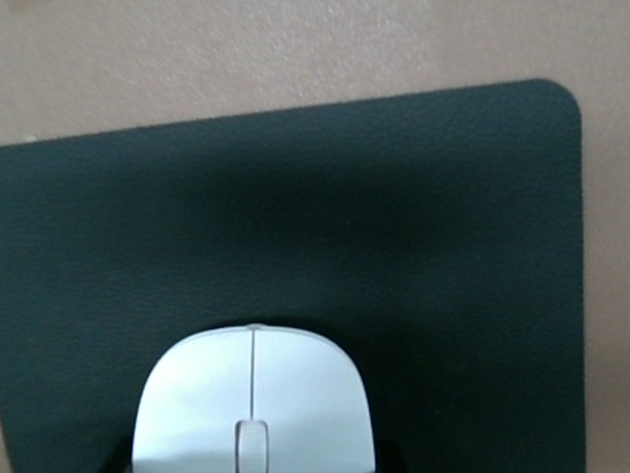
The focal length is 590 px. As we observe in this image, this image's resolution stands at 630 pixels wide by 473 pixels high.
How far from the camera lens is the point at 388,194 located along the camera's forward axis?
149 mm

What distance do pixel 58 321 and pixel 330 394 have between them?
0.075 meters

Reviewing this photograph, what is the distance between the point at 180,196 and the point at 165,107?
0.022 metres

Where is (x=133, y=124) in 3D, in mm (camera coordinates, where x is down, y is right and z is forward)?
(-28, -45, 146)

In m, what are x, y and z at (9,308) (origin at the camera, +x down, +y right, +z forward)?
(0.019, -0.082, 0.155)

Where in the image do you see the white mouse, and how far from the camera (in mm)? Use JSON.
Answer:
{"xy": [255, 391], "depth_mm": 142}

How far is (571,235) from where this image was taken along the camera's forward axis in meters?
0.151

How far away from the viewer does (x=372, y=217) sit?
150 mm

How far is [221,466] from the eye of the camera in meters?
0.139

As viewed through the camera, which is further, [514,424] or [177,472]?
[514,424]

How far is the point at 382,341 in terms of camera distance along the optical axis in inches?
6.16

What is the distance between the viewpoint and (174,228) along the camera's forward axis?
0.150m

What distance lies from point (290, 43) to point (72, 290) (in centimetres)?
8.5

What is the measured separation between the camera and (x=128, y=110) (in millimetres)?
145

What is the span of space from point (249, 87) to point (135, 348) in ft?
0.246

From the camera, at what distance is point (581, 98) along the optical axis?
0.476 ft
